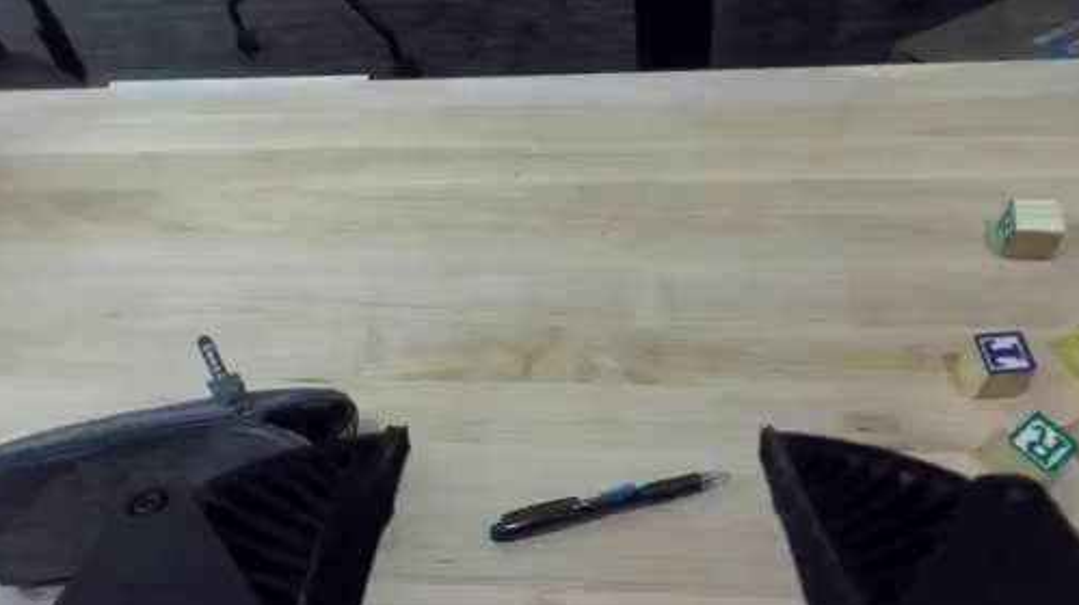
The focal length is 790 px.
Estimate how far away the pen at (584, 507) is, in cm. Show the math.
Physical size ≈ 14.2 cm
Edges: (490, 531), (723, 473)
Apparent size = √((723 - 490)² + (531 - 473)²) = 240 px
Distance = focal length · physical size / apparent size = 790 · 14.2 / 240 = 46.7 cm
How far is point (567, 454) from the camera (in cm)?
49.5
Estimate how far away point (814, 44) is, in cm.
204.3
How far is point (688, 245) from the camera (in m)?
0.58
